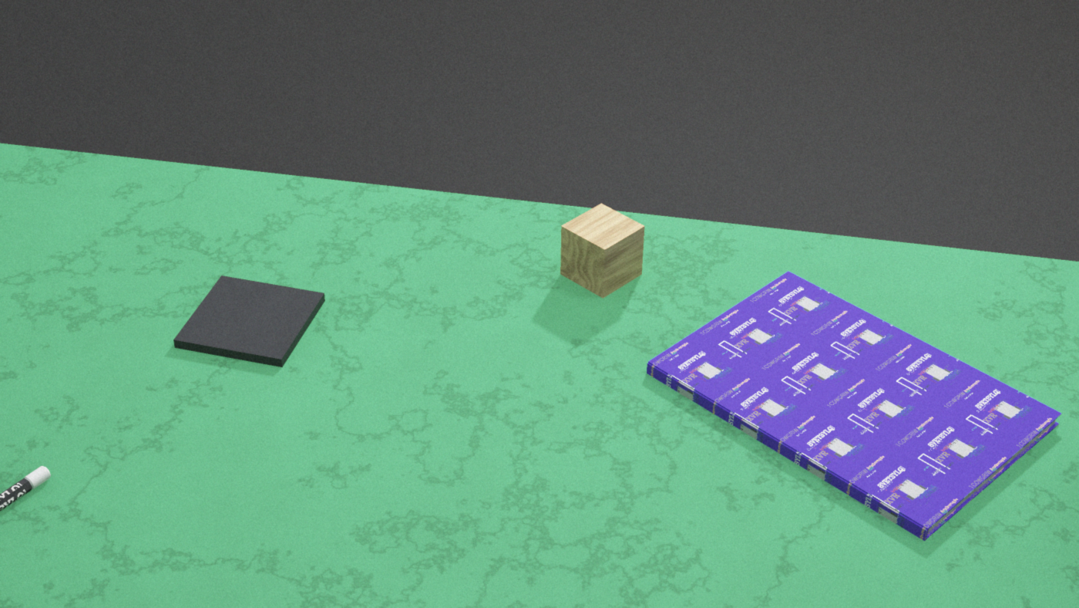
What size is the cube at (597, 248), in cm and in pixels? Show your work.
Physical size: about 6.4 cm
Endpoints: (561, 229), (641, 271)
Size in pixels = sqrt((641 - 561)^2 + (271 - 229)^2) = 90 px
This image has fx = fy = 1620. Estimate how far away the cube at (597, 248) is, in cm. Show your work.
Distance = focal length * physical size / size in pixels = 1620 * 6.4 / 90 = 115.2 cm
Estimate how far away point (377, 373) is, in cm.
103.9
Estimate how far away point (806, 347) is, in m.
1.05
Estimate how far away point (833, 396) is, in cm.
100.9
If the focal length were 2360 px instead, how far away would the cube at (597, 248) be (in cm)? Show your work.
Distance = focal length * physical size / size in pixels = 2360 * 6.4 / 90 = 167.8 cm
